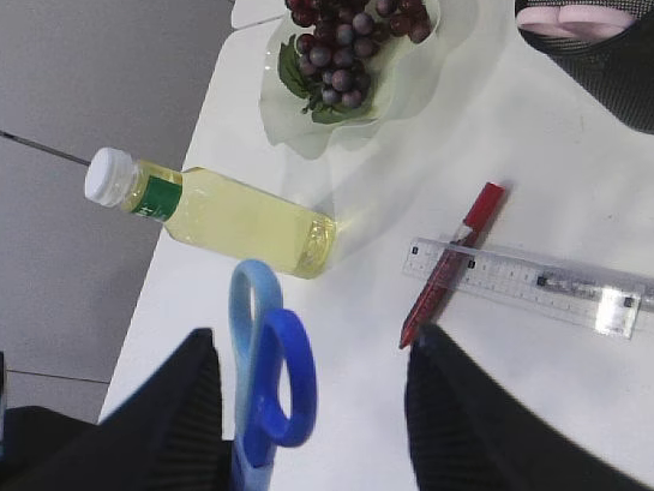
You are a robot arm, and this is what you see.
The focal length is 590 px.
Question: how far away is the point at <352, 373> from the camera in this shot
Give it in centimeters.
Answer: approximately 46.6 cm

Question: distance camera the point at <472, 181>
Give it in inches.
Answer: approximately 16.7 in

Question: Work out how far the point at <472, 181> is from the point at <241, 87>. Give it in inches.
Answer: approximately 16.1 in

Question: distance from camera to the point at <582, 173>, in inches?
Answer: approximately 14.3 in

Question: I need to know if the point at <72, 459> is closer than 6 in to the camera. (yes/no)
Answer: yes

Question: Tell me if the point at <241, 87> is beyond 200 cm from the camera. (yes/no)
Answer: no

